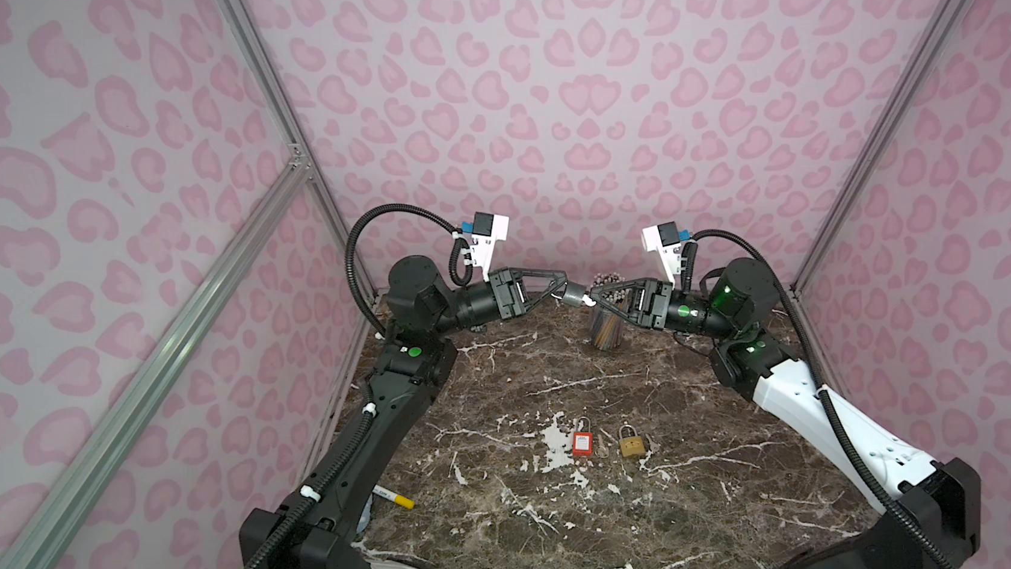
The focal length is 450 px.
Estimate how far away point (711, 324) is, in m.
0.601
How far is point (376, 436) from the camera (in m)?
0.475
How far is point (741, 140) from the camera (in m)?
0.958
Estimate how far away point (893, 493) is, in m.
0.433
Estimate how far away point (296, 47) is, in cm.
81.2
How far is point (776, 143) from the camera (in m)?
0.961
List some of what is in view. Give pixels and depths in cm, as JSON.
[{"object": "brass padlock", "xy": [632, 445], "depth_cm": 92.9}, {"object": "red safety padlock", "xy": [584, 444], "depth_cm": 92.6}]
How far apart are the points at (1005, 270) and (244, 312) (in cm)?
127.0
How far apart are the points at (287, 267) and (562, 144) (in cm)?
62.7
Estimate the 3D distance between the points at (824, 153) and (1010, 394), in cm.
57.0
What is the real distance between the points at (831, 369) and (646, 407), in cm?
49.9
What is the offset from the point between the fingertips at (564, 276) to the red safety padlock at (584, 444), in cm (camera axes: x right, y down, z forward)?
4.2, 31.0, 30.1
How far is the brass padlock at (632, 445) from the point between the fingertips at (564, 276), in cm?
45.9
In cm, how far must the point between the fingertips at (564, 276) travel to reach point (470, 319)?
14.1
